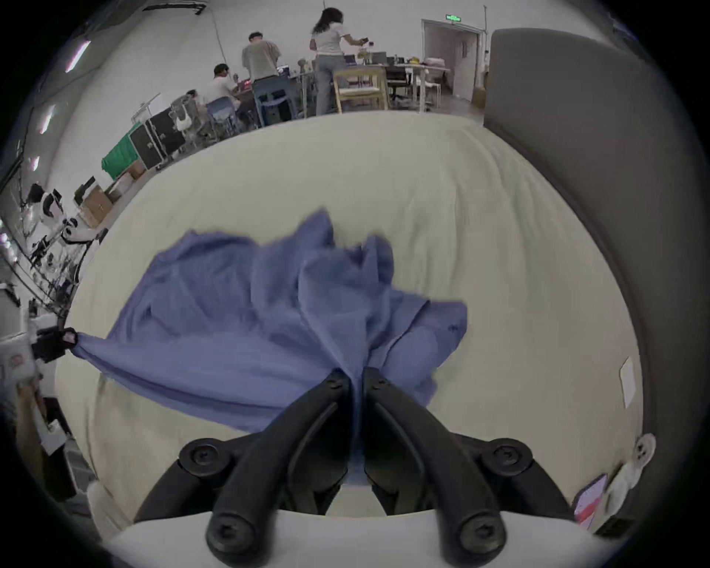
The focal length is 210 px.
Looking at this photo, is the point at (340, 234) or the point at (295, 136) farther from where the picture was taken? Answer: The point at (295, 136) is deeper.
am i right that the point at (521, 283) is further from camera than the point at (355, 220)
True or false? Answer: false
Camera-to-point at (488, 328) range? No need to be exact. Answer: Its depth is about 20 centimetres.
